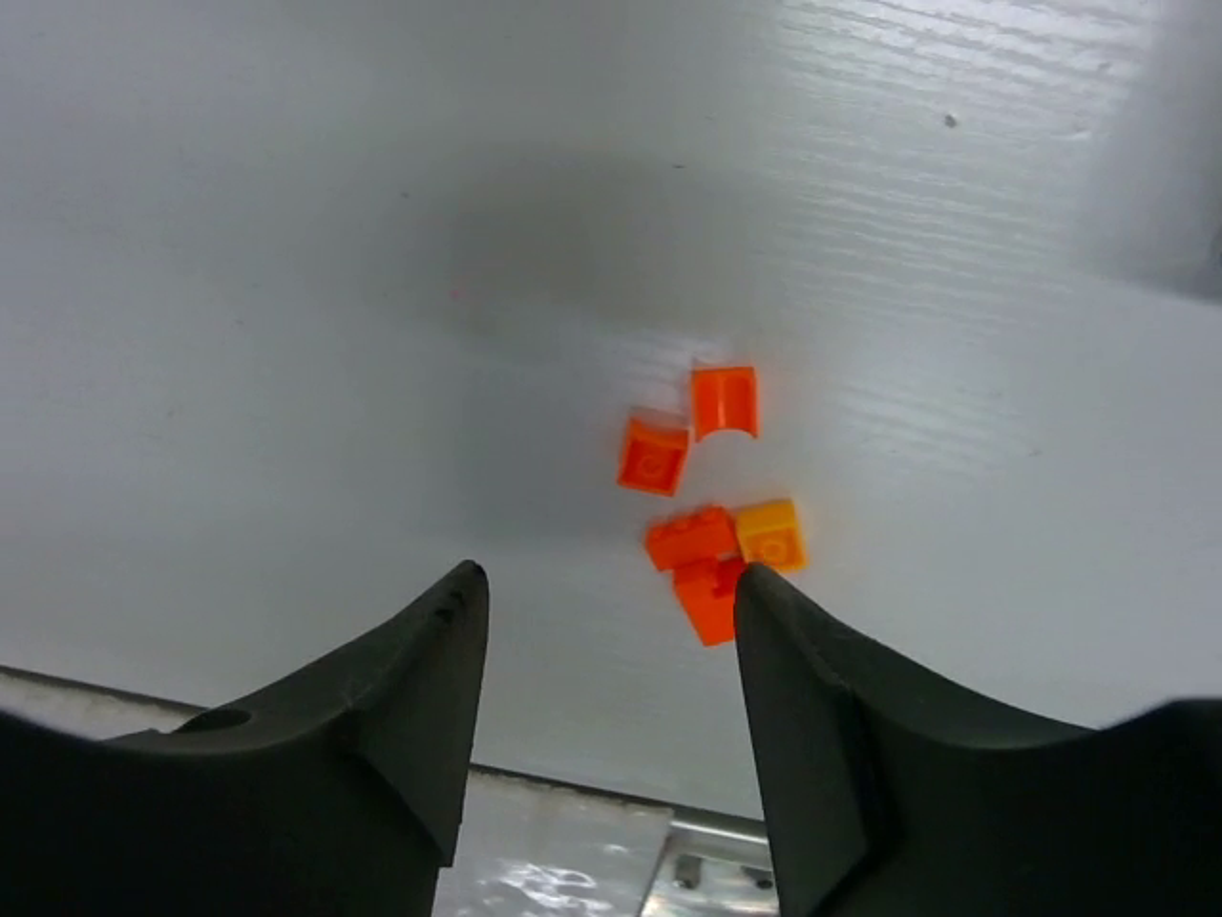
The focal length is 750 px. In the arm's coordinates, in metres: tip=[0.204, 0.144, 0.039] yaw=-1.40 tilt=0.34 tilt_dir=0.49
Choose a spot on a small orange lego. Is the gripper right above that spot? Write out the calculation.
Small orange lego: pixel (722, 390)
Going straight down, the gripper lands at: (633, 456)
Error right in the picture ≈ 0.021 m
Error up in the picture ≈ 0.018 m
Picture right, in the arm's axes = (cos(yaw), sin(yaw)) = (cos(-1.40), sin(-1.40)) = (0.170, -0.985)
Picture up, in the arm's axes = (-sin(yaw), cos(yaw)) = (0.985, 0.170)
Move = error right * picture right + error up * picture up = 0.021 * (0.170, -0.985) + 0.018 * (0.985, 0.170) = (0.021, -0.018) m
New position = tip + move = (0.204, 0.144) + (0.021, -0.018) = (0.225, 0.126) m
Distance to move = sqrt(0.021^2 + (-0.018)^2) = 0.028 m
Lined up (within 0.02 m)? 0.028 >= 0.02, so no
